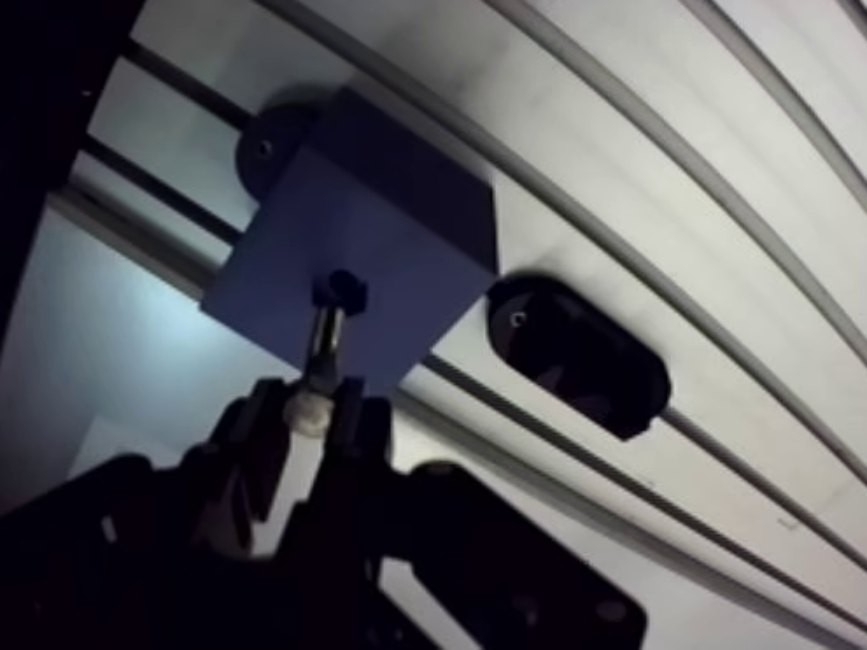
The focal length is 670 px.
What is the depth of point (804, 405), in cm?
33.7
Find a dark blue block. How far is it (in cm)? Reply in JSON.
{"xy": [375, 209], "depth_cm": 20.1}
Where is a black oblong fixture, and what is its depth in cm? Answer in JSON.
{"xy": [556, 340], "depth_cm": 28.2}
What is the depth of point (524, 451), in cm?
35.5
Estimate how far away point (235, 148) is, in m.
0.263
